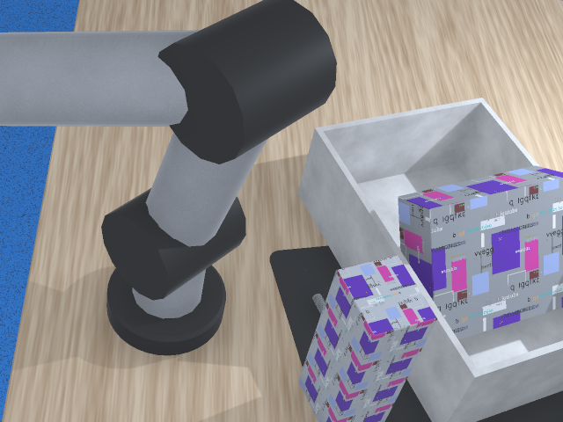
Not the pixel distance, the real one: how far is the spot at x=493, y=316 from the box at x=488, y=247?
~8.7 centimeters
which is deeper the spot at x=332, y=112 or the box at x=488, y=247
the spot at x=332, y=112
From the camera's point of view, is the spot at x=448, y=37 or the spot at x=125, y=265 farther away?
the spot at x=448, y=37
